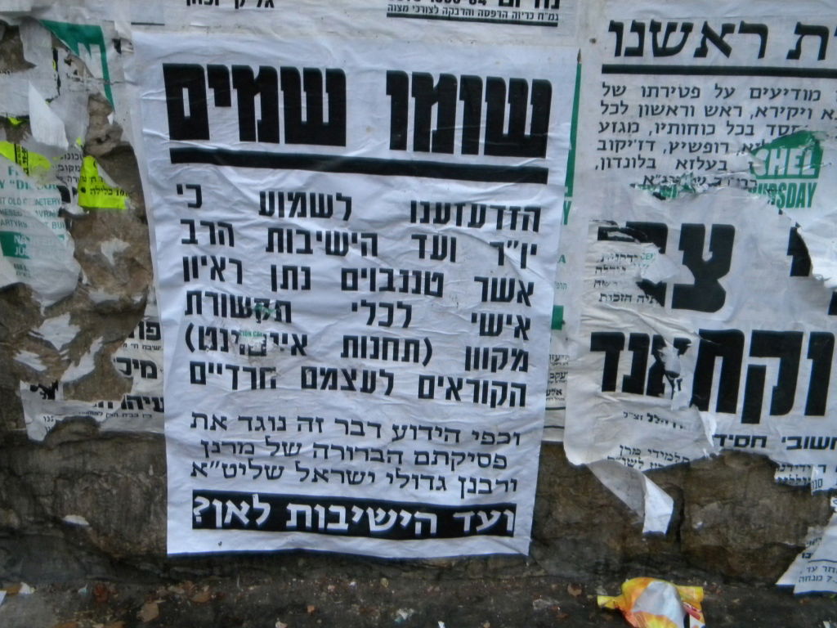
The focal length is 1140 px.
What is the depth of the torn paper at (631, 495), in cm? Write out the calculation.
Endpoints: (601, 460), (665, 533)
Actual size ~ 12.9 cm
Size in the image = sqrt((665 - 601)**2 + (533 - 460)**2) = 97 px
Depth = focal length * actual size / size in the image = 1140 * 12.9 / 97 = 151.6 cm
